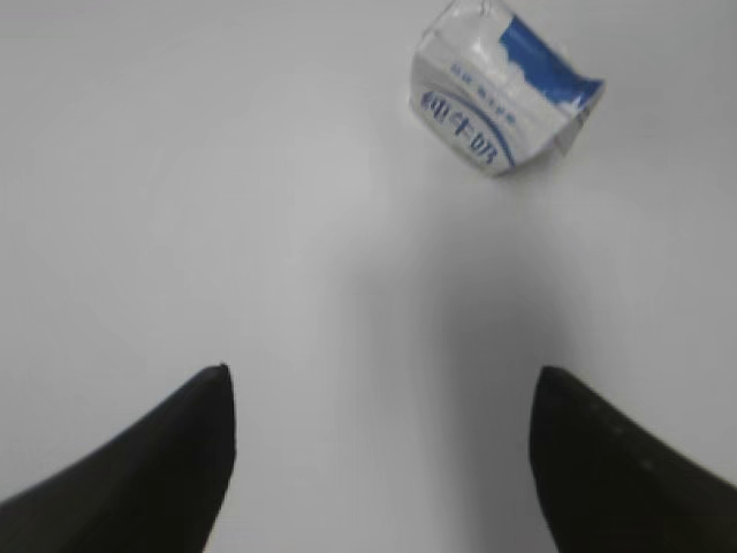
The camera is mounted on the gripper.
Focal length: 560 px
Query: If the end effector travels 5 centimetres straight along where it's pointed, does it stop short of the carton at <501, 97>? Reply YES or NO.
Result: YES
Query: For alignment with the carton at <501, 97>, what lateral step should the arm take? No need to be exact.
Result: Right 4 centimetres
